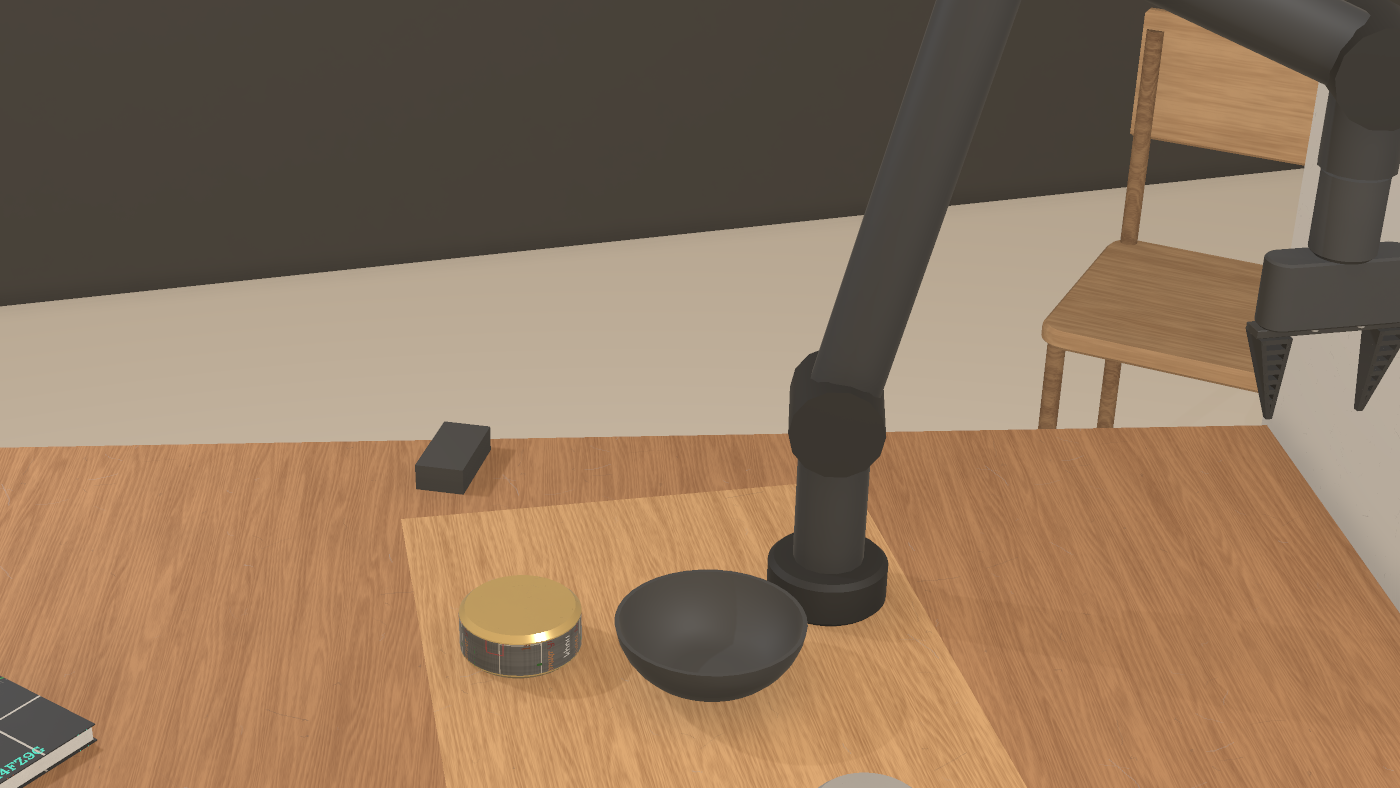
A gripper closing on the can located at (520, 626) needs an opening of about eight centimetres.
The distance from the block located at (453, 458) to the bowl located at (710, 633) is thirty centimetres.
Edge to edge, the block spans five centimetres.
